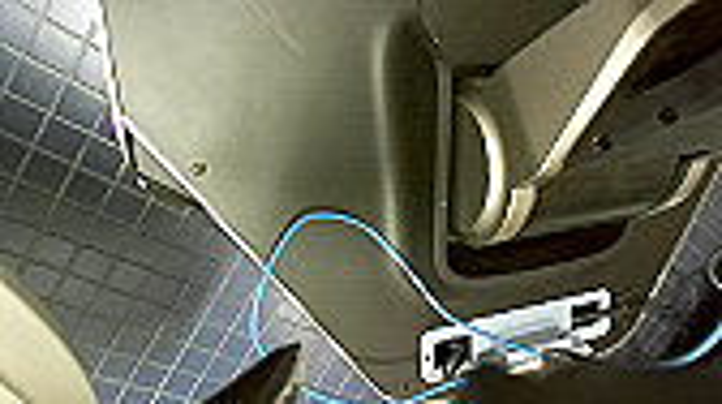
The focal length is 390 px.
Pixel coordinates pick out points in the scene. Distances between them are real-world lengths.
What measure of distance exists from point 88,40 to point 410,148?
1.507ft

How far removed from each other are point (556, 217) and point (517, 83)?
97mm

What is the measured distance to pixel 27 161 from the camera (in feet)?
1.680

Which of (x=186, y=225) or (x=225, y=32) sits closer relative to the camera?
(x=225, y=32)

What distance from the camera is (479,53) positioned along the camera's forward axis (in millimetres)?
346

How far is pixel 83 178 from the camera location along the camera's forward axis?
0.537 m

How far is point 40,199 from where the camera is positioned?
20.88 inches

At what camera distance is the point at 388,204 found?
1.051ft

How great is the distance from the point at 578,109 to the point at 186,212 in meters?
0.540

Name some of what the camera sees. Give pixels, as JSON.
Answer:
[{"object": "thin blue cable", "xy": [264, 285]}]

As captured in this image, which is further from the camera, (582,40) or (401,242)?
(401,242)

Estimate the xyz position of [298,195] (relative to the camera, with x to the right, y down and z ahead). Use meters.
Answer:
(-0.044, -0.014, 0.302)

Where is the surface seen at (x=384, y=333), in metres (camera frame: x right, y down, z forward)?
(0.027, 0.109, 0.350)

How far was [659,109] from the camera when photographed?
177mm

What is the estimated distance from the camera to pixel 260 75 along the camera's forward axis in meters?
0.279

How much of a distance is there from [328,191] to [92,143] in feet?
1.347

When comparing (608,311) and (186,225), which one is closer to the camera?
(608,311)

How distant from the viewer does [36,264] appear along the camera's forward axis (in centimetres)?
55.3
